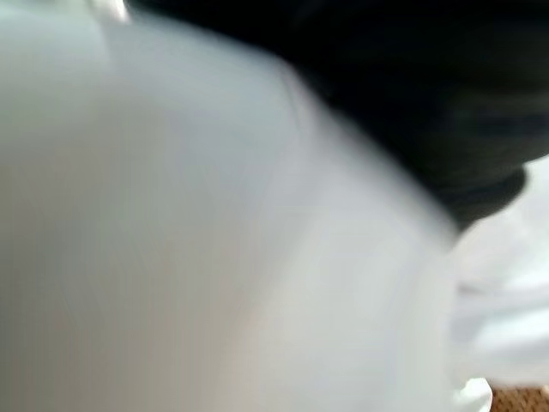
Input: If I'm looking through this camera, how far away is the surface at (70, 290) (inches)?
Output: 3
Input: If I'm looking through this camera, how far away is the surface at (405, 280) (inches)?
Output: 4
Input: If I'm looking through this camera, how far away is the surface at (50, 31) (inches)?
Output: 3
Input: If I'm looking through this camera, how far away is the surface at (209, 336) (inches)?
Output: 3
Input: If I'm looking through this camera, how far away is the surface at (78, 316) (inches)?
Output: 3
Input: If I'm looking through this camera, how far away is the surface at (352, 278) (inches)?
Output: 3
